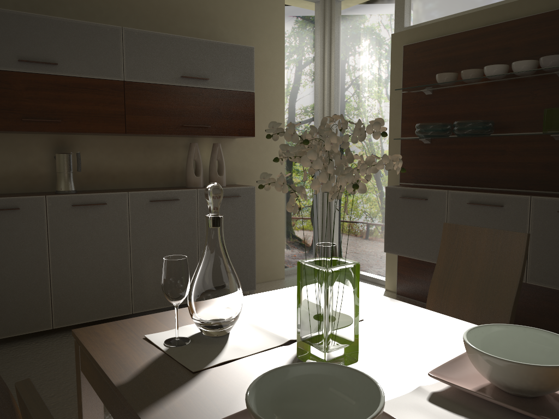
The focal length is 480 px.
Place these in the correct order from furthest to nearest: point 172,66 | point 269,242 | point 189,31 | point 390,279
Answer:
1. point 269,242
2. point 390,279
3. point 189,31
4. point 172,66

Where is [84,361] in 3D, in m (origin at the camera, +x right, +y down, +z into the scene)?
(-0.53, 0.42, 1.33)

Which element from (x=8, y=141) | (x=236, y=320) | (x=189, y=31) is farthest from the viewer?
(x=189, y=31)

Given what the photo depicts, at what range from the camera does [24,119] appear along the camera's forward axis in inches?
128

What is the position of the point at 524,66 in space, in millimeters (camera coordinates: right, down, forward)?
(1621, -945, 3206)

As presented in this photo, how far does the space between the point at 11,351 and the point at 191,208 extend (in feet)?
5.37

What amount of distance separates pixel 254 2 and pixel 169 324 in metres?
3.90

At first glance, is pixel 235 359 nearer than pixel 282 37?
Yes

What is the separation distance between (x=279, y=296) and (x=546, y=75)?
2679 mm

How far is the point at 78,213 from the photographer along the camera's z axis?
3.52 m

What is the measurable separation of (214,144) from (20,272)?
184 centimetres

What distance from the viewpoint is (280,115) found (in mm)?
4886

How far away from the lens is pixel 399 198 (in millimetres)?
3969

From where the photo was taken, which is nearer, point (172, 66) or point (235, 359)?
point (235, 359)

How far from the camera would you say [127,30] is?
11.8 feet

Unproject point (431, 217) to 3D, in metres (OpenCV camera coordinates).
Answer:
(1.17, 0.06, 3.72)

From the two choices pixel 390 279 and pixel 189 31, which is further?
pixel 390 279

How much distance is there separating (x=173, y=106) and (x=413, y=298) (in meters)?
2.66

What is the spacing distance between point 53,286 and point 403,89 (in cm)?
311

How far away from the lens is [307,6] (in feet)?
16.7

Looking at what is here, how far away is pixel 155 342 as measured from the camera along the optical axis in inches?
51.4

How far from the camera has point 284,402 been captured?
89 centimetres

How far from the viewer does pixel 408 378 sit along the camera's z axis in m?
1.10
